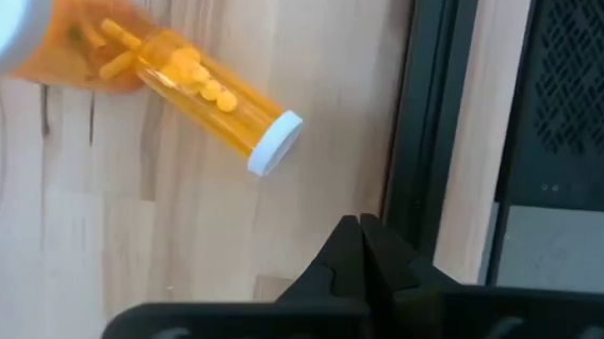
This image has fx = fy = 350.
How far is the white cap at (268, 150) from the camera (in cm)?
12.6
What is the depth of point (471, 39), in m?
0.120
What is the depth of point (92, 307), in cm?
15.7
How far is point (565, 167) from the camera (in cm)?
39.4
